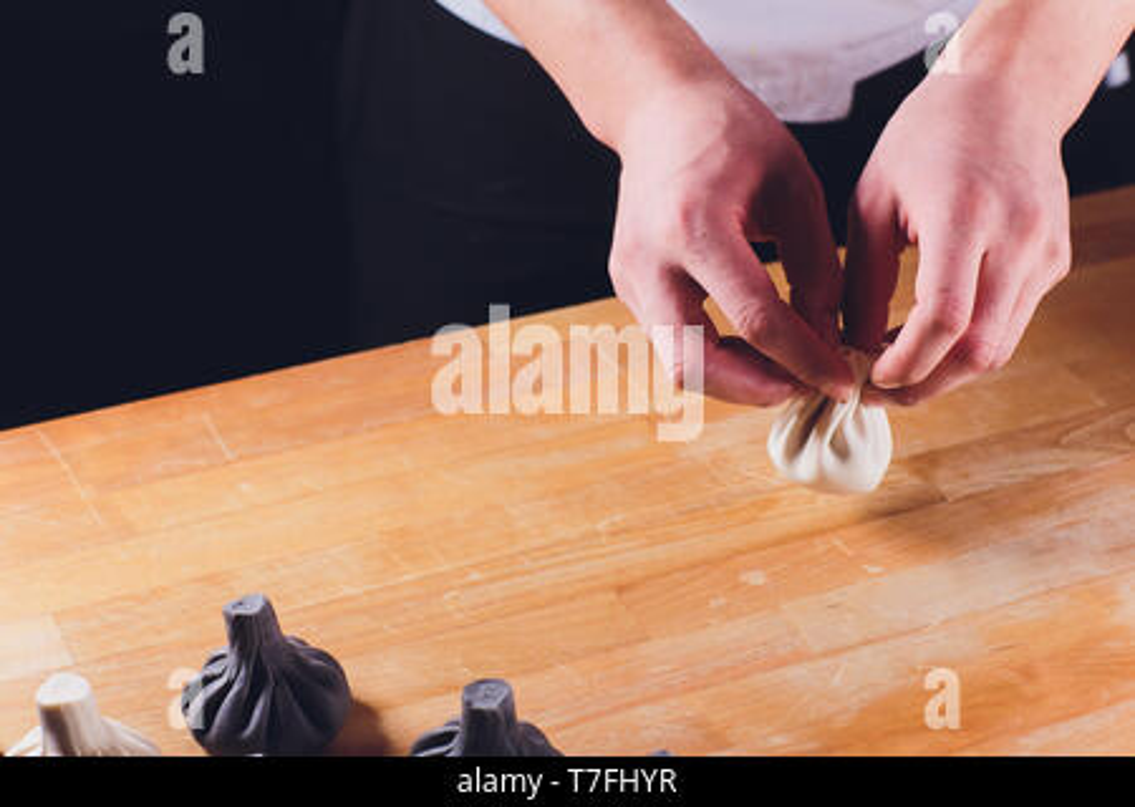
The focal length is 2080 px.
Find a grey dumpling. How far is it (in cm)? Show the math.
Pixel: (266, 689)
Endpoints: (203, 669), (344, 719)
Apparent size = sqrt((344 - 203)^2 + (719 - 669)^2) = 150 px
Actual size ≈ 5.7 cm
Distance = focal length * actual size / apparent size = 2080 * 5.7 / 150 = 79.0 cm
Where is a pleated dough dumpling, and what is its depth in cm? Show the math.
Pixel: (833, 440)
Endpoints: (780, 472), (884, 409)
Apparent size = sqrt((884 - 780)^2 + (472 - 409)^2) = 122 px
Actual size ≈ 5.2 cm
Distance = focal length * actual size / apparent size = 2080 * 5.2 / 122 = 88.7 cm
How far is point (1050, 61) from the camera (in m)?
0.87
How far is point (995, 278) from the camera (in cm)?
80.7
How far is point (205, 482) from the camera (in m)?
0.92
